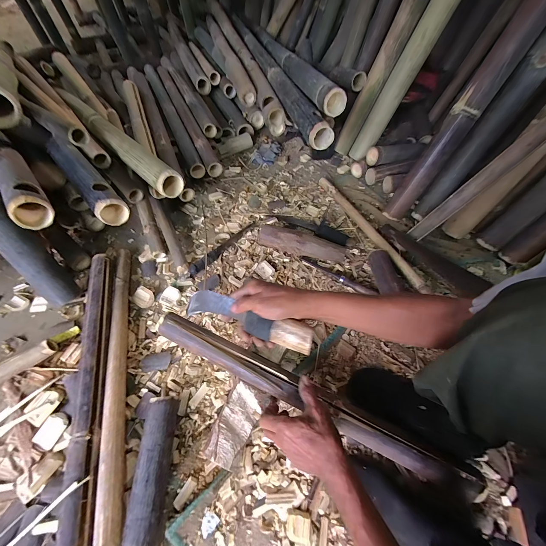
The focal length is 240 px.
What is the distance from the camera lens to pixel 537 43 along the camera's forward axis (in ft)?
1.687

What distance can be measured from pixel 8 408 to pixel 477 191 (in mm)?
1196

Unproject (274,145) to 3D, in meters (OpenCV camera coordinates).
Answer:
(0.007, -0.520, 0.987)

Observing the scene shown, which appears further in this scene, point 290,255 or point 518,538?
point 290,255

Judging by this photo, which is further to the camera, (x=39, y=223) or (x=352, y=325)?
(x=39, y=223)

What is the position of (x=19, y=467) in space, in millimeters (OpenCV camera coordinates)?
(-488, 374, 463)

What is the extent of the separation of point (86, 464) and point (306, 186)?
3.039ft

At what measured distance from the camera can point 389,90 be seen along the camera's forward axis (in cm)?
82.1

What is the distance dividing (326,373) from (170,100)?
3.757 ft

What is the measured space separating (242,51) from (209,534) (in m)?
1.492

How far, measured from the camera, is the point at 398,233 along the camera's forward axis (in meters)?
0.702

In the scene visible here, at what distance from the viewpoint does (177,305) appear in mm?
648

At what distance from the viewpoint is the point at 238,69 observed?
35.10 inches

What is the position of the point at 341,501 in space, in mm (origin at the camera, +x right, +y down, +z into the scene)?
(89, 294, 311)

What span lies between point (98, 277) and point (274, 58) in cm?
99.7

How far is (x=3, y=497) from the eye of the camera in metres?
0.451

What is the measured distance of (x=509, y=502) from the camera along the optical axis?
1.385 feet

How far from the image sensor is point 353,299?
0.366 metres

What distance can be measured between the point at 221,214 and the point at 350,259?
1.460 ft

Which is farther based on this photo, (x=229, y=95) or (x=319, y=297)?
(x=229, y=95)

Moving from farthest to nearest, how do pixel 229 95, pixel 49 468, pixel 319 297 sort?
1. pixel 229 95
2. pixel 49 468
3. pixel 319 297

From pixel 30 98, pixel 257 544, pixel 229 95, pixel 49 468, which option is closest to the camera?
pixel 257 544

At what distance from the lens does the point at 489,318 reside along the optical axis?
21.9 centimetres
